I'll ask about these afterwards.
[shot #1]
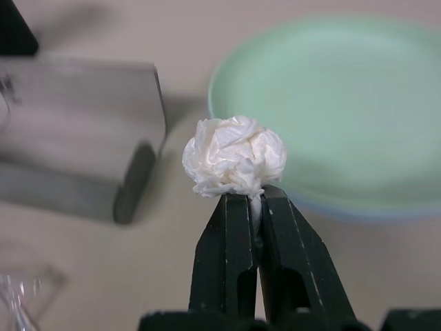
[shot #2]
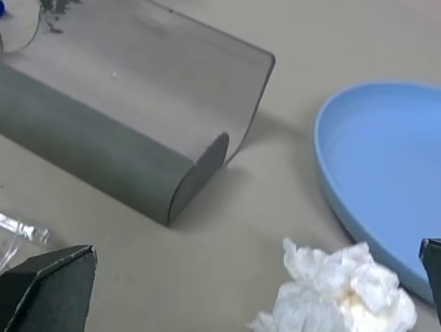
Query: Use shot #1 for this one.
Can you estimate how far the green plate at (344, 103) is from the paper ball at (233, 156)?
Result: 14.6 cm.
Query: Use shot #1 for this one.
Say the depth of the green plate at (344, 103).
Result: 19.5 cm.
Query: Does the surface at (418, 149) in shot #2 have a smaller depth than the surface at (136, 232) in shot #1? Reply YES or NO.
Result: NO.
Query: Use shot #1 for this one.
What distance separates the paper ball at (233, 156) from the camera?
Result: 8.4 cm.
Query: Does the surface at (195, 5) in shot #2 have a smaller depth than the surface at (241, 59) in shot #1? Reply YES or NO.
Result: NO.
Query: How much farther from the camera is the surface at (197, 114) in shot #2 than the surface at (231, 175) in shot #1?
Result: 19.5 cm.
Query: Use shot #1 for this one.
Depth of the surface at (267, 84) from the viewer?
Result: 20.7 cm.
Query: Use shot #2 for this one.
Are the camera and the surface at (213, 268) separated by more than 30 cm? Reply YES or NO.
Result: NO.
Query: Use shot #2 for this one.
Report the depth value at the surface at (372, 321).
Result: 18.1 cm.
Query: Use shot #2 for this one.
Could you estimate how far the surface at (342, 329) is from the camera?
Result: 17.8 cm.
